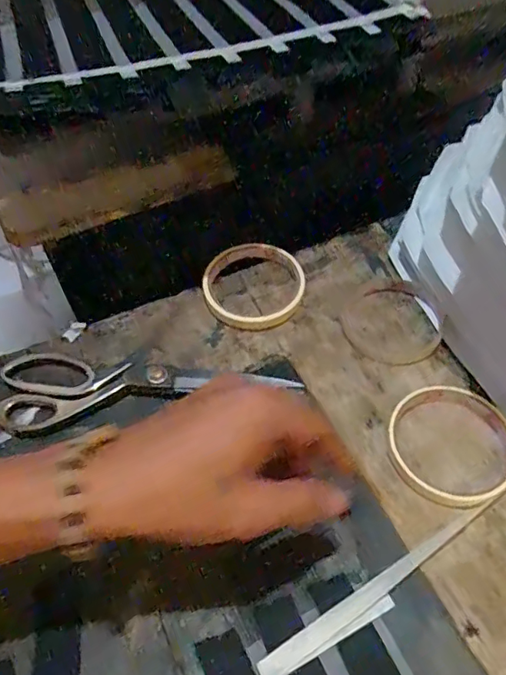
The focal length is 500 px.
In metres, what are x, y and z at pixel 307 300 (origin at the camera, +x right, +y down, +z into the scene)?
(0.049, -0.032, 0.443)

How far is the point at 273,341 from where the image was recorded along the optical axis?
42.2 centimetres

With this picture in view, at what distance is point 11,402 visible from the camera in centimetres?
38.0

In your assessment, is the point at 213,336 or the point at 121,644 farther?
the point at 213,336

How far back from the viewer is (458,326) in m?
0.400

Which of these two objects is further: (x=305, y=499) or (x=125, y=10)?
(x=125, y=10)

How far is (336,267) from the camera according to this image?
464 mm

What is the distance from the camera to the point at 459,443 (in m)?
0.357

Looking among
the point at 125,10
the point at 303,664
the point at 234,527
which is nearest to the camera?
the point at 234,527

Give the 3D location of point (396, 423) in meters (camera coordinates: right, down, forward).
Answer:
(0.105, 0.063, 0.366)

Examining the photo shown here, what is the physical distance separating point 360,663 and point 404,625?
0.033 metres

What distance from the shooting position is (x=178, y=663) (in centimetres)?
27.9

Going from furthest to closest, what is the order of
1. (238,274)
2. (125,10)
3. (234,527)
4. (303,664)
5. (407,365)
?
(125,10) → (238,274) → (407,365) → (303,664) → (234,527)

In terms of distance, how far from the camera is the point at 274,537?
0.321m

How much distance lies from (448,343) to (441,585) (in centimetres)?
18.3

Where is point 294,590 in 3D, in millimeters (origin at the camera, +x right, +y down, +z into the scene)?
(25, 153, 304)

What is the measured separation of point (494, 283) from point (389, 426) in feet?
0.448

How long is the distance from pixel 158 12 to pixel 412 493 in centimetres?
57.4

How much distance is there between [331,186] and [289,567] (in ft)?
1.179

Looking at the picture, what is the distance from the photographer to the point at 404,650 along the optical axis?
28.3 cm

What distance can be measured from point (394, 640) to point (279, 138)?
402 millimetres

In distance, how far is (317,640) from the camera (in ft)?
0.931
